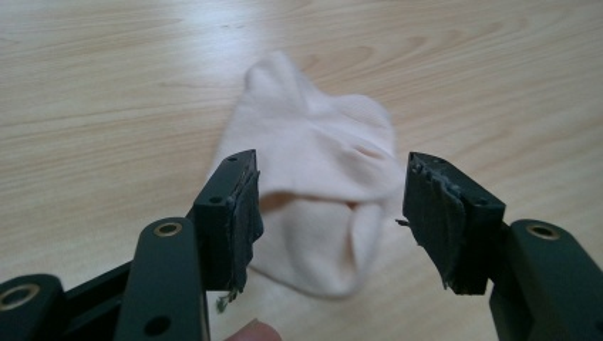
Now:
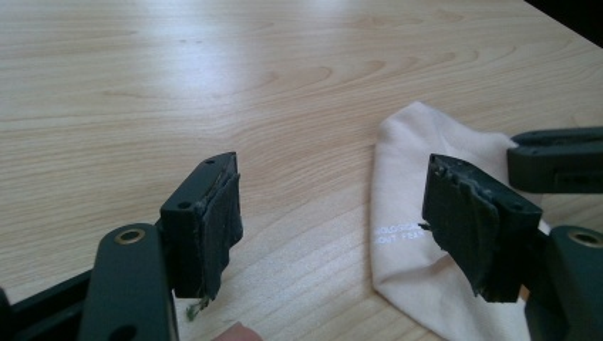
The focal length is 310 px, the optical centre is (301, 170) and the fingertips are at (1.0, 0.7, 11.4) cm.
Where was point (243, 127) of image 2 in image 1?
[287, 113]
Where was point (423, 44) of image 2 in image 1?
[466, 14]
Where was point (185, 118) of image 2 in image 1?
[234, 106]
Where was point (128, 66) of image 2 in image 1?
[179, 55]
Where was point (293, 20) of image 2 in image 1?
out of view
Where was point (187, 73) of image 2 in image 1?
[232, 60]
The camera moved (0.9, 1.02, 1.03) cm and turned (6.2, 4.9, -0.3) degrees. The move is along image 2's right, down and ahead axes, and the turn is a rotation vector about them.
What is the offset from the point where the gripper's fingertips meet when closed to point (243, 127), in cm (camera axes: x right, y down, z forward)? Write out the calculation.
In image 1: (287, 113)
Lens distortion: small
With the camera's turn undone = (287, 113) rotated by (-6.2, -4.9, 0.3) degrees = (261, 147)
Disparity in y = 147 − 127 = 20 px
Pixels from centre = 147 − 170 = -23 px
Depth = (focal length × move down − pixels from centre × move ahead) / disparity = (310 × 1.02 − (-23) × 1.03) / 20 = (316.2 − (-23.69)) / 20 = 339.89 / 20 = 17.0 cm
Right of the camera = (x − centre x) × depth / focal length = (243 − 301) × 17.0 / 310 = -3.2 cm
Down from the camera = (y − centre y) × depth / focal length = (127 − 170) × 17.0 / 310 = -2.4 cm
From the fingertips = (right, down, depth) − fingertips = (-3.2, -2.4, 17.0) − (1.0, 0.7, 11.4) = (-4.2, -3.1, 5.6) cm
Is that point where the fingertips would close? no
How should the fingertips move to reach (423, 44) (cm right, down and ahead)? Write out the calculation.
In image 1: (466, 14)
Lens distortion: small, but the point shifts too little to triangulate reliably
Depth ≈ 27.5 cm
Right of the camera = (x − centre x) × depth / focal length = (423 − 301) × 27.5 / 310 = 10.8 cm
Down from the camera = (y − centre y) × depth / focal length = (44 − 170) × 27.5 / 310 = -11.2 cm
From the fingertips = (right, down, depth) − fingertips = (10.8, -11.2, 27.5) − (1.0, 0.7, 11.4) = (9.8, -11.9, 16.1) cm
Is that point where the fingertips would close? no
